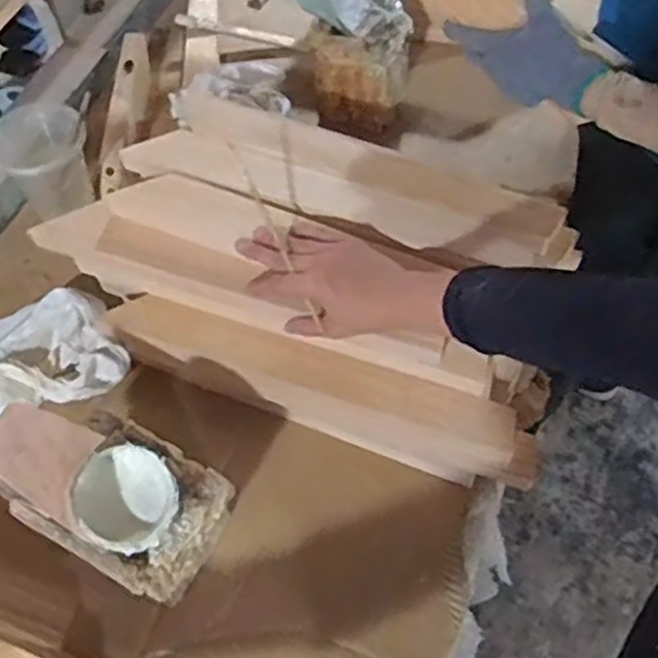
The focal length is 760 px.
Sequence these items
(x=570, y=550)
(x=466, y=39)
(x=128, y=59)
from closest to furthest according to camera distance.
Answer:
(x=466, y=39)
(x=128, y=59)
(x=570, y=550)

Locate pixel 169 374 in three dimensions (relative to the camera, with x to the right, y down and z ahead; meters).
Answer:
(-0.184, 0.051, 0.877)

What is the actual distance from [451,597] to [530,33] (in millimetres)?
553

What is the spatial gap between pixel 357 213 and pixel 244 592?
1.276 ft

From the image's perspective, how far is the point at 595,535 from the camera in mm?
1476

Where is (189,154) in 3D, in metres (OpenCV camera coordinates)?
(-0.148, -0.186, 0.802)

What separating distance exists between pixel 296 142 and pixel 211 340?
0.750 ft

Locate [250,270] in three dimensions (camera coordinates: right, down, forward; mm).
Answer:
(-74, -56, 721)

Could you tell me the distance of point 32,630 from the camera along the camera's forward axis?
757 mm

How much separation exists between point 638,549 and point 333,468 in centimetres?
90.7

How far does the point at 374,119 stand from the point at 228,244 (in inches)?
16.27

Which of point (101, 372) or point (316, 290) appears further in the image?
point (101, 372)

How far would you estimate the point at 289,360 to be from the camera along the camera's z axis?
0.774 meters

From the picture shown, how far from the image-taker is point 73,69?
3.342ft

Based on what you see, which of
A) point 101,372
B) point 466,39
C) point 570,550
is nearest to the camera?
point 466,39

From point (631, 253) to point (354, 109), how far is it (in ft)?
1.346

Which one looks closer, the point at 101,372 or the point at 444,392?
the point at 444,392

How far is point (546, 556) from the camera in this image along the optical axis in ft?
4.783

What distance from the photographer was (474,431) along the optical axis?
2.393 feet

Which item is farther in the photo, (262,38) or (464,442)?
(262,38)

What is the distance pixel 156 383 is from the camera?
872 mm

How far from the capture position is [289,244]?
0.713 metres

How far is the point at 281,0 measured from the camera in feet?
3.936
